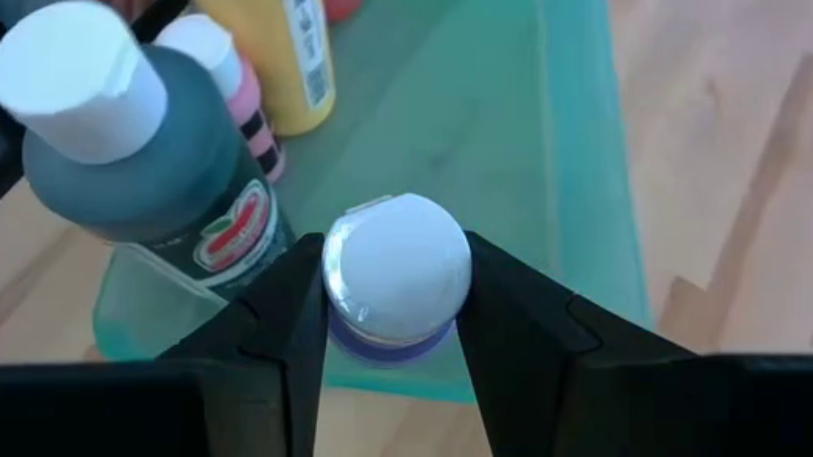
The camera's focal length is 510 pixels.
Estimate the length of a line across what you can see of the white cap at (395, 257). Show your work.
Physical size ≈ 3.2 cm
Edges: (388, 197), (409, 360)
Apparent size = √((409 − 388)² + (360 − 197)²) = 164 px
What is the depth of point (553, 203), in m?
0.248
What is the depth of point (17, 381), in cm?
3.5
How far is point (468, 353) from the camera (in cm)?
9.3
